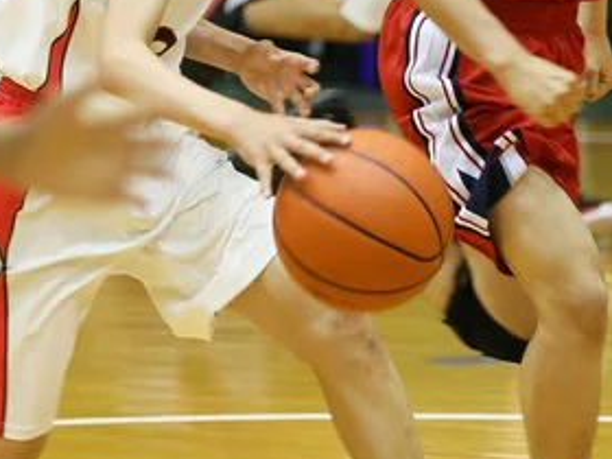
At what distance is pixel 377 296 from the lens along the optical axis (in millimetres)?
7058

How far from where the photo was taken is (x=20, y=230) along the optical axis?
789 cm

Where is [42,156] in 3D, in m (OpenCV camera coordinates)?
(-0.25, -0.07, 4.50)

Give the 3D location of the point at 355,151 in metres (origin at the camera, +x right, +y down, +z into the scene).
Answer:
(0.07, -0.12, 7.05)

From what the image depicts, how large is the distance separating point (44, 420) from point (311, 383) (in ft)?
14.0

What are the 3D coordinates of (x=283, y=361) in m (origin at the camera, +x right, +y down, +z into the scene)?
(-0.06, 0.36, 12.89)

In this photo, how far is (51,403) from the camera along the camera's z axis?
810cm

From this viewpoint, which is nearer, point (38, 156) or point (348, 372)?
point (38, 156)

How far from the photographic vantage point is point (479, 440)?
10.9m

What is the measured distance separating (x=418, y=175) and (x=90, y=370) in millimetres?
5533

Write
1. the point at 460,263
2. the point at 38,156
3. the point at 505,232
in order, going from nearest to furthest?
the point at 38,156 → the point at 505,232 → the point at 460,263

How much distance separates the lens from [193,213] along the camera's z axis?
7.94 meters

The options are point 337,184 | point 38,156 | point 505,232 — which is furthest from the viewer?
point 505,232

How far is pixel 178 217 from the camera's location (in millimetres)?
7948

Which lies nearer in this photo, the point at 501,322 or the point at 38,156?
the point at 38,156

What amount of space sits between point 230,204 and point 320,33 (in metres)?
9.40

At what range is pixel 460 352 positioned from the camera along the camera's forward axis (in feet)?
43.0

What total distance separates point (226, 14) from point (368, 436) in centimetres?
957

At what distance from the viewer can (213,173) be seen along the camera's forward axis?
8.01m

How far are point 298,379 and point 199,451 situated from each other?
1732 millimetres

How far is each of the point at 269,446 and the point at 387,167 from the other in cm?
384

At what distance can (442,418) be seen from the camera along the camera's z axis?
449 inches

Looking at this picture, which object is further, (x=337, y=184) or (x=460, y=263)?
(x=460, y=263)
